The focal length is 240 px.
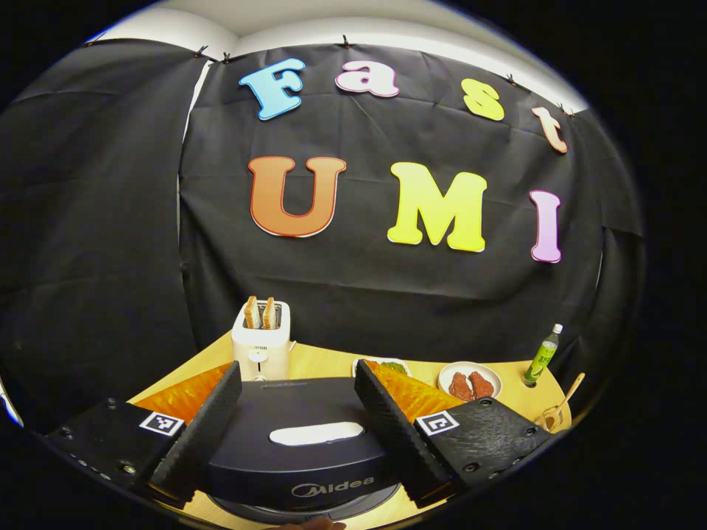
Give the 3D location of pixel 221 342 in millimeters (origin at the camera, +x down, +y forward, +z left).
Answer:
(255, 556, 365)

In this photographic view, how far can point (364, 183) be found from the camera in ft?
2.10

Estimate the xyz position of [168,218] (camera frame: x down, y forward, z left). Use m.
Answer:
(-0.179, 0.576, 0.592)

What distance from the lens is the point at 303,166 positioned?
62.8 centimetres

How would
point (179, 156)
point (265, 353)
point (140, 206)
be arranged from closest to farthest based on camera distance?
1. point (265, 353)
2. point (140, 206)
3. point (179, 156)

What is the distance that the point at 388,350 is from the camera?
73.3 cm

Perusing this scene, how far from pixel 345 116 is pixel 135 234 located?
776mm

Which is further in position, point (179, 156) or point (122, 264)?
point (179, 156)

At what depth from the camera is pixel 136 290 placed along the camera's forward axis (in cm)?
49.3

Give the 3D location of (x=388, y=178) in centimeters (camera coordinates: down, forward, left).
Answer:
(-28.2, 63.9, -11.1)

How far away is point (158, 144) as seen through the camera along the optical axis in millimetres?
463

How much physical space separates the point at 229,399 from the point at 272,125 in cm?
80.2

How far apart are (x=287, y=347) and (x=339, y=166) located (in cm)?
55.8

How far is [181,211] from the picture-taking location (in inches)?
24.62

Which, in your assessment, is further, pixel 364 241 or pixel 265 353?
pixel 364 241

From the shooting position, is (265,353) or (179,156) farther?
(179,156)

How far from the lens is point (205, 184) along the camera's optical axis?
61.7cm

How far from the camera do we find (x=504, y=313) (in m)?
0.70

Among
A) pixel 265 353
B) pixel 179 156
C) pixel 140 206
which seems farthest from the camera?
pixel 179 156

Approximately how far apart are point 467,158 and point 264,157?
64.0 cm

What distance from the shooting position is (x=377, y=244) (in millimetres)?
670

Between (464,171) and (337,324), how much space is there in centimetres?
67.6

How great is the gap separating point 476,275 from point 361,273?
1.238 feet
